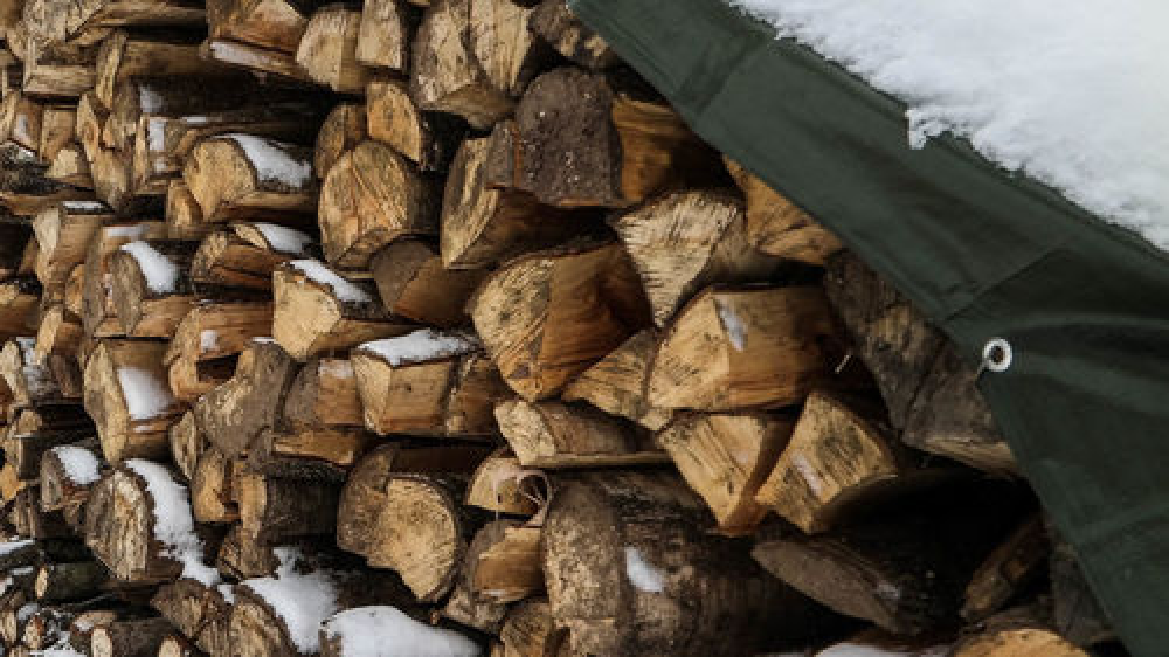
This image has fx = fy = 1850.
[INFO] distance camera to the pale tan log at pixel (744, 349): 1.6 m
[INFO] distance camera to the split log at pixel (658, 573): 1.7 m
